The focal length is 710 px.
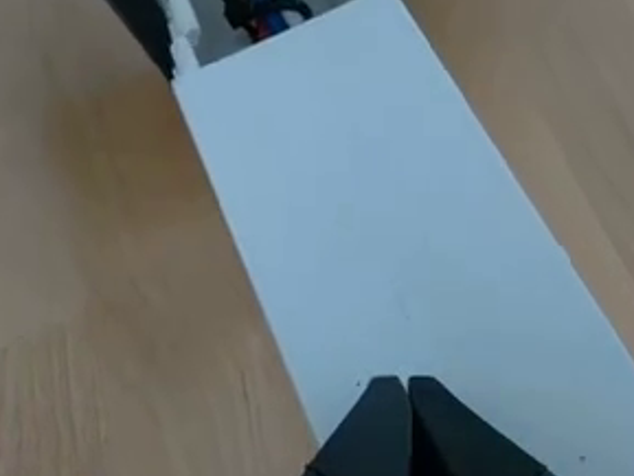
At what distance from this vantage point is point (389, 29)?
0.134 m

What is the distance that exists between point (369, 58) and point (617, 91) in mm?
63

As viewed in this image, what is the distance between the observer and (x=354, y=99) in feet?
0.422

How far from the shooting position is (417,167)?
0.391 ft

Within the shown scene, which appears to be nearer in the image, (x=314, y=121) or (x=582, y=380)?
(x=582, y=380)

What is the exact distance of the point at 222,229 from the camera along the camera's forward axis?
0.546 ft

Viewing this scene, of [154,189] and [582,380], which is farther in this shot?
[154,189]

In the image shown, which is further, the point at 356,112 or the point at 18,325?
the point at 18,325

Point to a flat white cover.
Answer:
(391, 180)

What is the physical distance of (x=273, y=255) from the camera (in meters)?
0.119

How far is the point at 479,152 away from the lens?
0.118m

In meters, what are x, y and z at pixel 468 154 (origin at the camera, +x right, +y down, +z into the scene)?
(0.025, -0.014, 0.118)

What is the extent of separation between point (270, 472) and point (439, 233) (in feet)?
0.200

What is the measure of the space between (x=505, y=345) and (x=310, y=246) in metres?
0.035

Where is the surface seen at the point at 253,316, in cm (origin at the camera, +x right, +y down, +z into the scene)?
(-1.4, 1.7, 15.4)

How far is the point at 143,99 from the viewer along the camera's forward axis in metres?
0.190

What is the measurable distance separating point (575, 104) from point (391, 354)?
8.5 centimetres

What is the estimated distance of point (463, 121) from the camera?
0.121 metres
